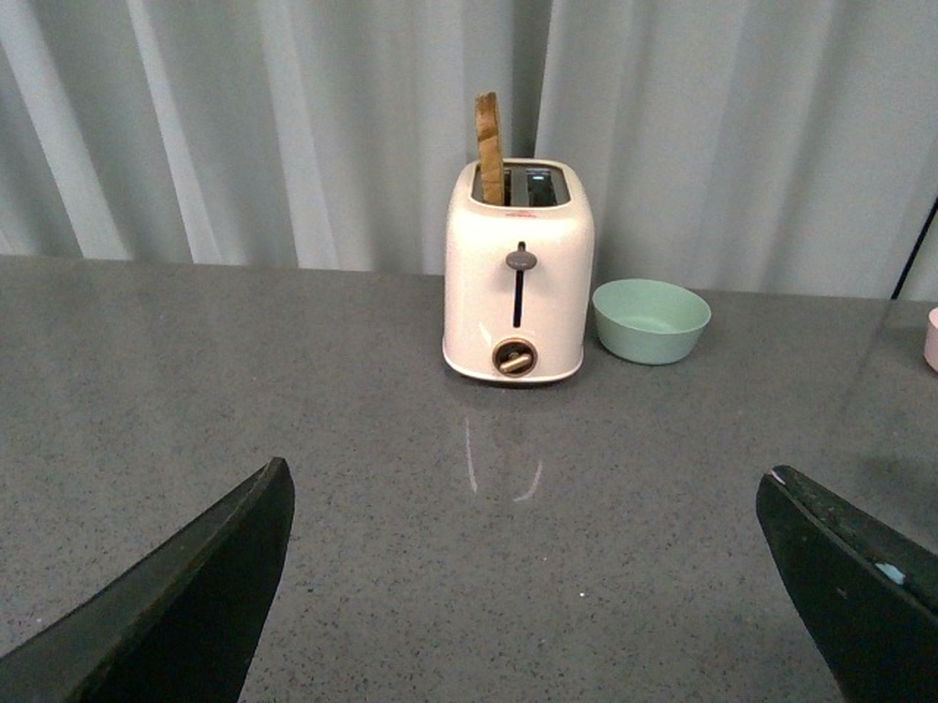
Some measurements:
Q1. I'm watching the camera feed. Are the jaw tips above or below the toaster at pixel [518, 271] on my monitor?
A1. below

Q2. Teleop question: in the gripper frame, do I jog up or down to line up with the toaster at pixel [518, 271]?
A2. down

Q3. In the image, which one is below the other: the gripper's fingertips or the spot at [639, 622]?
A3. the spot at [639, 622]

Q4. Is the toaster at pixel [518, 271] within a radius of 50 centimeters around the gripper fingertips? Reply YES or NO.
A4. YES

